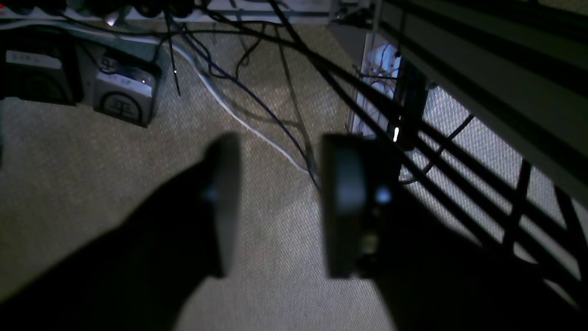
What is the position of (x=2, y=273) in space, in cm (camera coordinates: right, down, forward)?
(-69.8, 25.8, 79.3)

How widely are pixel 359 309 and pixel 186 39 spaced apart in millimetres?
664

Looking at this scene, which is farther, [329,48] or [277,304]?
[277,304]

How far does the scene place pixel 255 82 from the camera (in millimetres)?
557

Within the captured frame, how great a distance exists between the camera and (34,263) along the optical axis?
2.533ft

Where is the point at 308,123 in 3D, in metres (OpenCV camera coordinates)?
(0.025, -0.071, 0.589)

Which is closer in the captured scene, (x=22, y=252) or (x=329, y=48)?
(x=329, y=48)

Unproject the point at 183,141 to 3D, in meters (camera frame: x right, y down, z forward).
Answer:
(-0.197, -0.043, 0.609)

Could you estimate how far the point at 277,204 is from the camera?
65.8cm

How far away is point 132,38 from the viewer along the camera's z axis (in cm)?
51.3

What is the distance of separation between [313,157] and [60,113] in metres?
0.451

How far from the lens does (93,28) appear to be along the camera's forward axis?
1.652 feet

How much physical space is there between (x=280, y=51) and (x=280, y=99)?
78mm

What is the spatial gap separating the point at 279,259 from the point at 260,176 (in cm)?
20.3

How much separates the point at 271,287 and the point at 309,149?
0.343 meters

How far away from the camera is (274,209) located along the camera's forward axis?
66.3cm

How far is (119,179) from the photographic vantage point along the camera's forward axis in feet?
2.136

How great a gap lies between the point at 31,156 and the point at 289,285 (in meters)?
0.577

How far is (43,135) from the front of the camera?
61.3cm

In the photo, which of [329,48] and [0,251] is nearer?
[329,48]

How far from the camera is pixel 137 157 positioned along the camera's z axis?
62.6 centimetres
